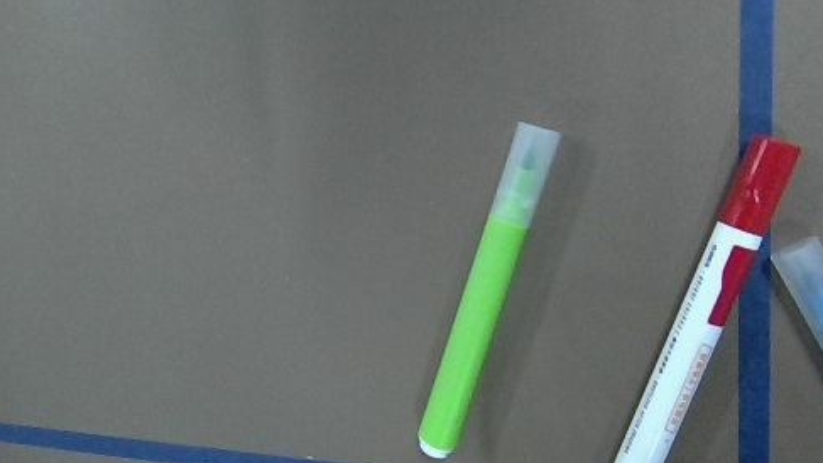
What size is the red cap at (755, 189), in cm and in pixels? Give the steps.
Actual span ≈ 3.0 cm
Edge pixels: (740, 227), (777, 140)
Apparent span = √((777 − 740)² + (227 − 140)²) = 95 px
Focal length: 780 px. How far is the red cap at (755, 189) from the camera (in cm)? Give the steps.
Distance = focal length × actual span / apparent span = 780 × 3.0 / 95 = 24.6 cm
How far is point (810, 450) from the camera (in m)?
0.27
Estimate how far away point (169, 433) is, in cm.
35.9
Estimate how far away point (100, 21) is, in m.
0.34
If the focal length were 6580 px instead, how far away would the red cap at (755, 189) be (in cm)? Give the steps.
Distance = focal length × actual span / apparent span = 6580 × 3.0 / 95 = 207.8 cm
